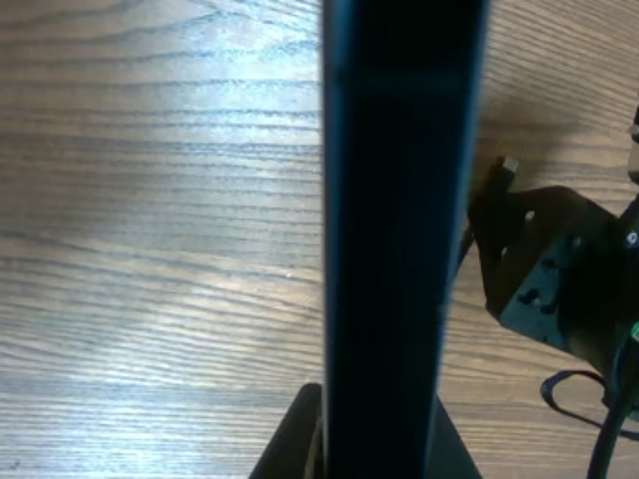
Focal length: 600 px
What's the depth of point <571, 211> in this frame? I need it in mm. approximately 251 mm
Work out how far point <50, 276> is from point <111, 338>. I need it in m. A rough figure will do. approximately 0.04 m
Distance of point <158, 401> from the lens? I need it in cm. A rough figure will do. approximately 32 cm
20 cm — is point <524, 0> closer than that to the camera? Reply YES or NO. NO
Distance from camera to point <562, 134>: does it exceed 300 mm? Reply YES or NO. YES
